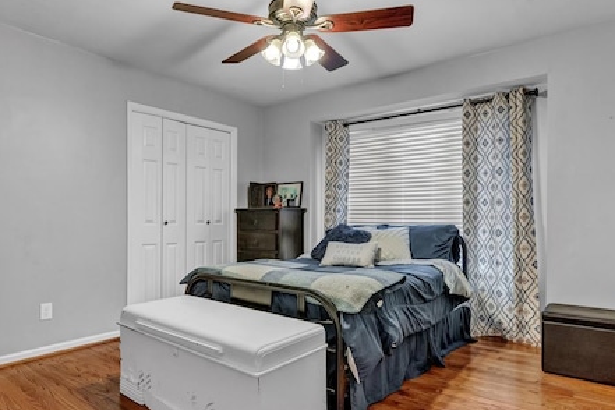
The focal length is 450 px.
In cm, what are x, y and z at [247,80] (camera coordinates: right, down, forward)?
(-58, -119, 440)

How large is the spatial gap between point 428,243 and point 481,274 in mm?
545

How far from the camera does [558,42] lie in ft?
11.5

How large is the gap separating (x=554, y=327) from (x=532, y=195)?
113 centimetres

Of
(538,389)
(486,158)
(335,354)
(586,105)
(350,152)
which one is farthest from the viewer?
(350,152)

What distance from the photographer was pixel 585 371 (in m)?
2.98

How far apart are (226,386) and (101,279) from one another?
85.9 inches

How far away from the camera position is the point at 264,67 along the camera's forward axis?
4.08 meters

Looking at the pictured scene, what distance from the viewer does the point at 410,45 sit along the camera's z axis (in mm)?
3646

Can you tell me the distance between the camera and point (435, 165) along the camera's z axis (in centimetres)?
436

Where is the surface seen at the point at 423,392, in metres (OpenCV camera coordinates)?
(0.70, 1.14, 2.76)

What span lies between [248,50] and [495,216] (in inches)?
97.8

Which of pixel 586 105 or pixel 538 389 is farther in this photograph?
pixel 586 105

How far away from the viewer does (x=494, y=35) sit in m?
3.50

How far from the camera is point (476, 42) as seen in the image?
362 cm

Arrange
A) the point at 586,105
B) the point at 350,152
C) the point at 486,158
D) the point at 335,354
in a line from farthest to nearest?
the point at 350,152, the point at 486,158, the point at 586,105, the point at 335,354

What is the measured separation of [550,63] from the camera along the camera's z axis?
139 inches

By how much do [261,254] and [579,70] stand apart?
10.2 feet

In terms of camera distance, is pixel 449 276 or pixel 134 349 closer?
pixel 134 349

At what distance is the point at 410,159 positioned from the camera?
4503 mm

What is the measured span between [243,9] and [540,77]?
231cm

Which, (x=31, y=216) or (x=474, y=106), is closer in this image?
(x=31, y=216)

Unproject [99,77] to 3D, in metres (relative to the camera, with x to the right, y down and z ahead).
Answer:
(-1.72, -1.05, 3.72)
